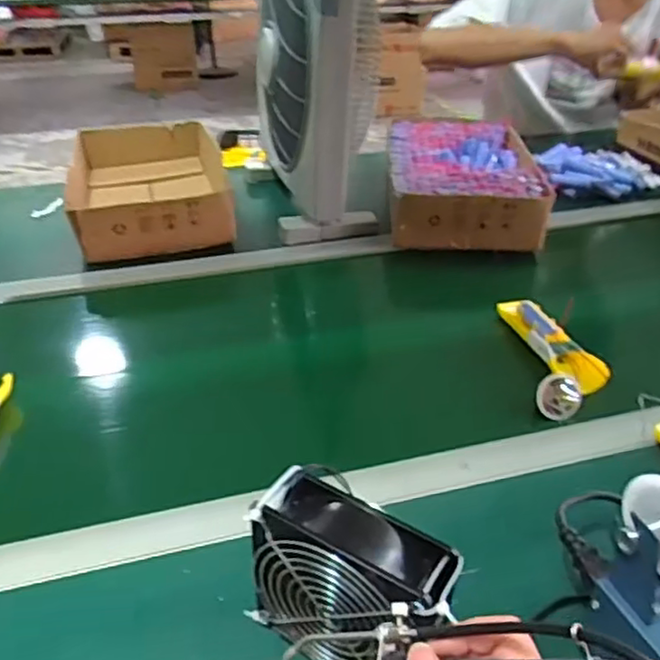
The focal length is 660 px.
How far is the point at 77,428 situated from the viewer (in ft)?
4.05

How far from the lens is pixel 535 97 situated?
1326 mm

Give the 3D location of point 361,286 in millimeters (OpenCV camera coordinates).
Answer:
(49, -69, 1041)

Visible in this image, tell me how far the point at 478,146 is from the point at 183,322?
60.3 centimetres

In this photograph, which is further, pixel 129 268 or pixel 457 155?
pixel 457 155

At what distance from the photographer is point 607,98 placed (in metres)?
1.31

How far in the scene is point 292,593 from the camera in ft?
1.34

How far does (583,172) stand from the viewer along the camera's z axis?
1.06m

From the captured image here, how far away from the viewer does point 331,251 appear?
3.095 ft

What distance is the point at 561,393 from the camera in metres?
0.65

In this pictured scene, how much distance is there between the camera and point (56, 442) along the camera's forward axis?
123.1 cm

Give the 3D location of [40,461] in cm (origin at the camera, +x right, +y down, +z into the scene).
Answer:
(-53.8, 24.4, 122.6)

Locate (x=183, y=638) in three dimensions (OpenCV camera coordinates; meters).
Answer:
(-0.098, 0.208, 0.443)

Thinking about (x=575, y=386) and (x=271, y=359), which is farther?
(x=271, y=359)

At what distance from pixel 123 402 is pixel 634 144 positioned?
1.03m

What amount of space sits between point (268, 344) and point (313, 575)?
2.606ft

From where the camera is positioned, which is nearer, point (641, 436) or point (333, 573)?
point (333, 573)

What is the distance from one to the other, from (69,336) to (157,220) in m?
0.41

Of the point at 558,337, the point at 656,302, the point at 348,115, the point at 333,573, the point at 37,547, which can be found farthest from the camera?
the point at 656,302

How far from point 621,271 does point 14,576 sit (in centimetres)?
143.2

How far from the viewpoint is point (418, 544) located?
381mm

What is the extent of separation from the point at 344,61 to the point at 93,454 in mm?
851

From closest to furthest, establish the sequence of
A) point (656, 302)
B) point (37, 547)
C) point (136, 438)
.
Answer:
1. point (37, 547)
2. point (136, 438)
3. point (656, 302)
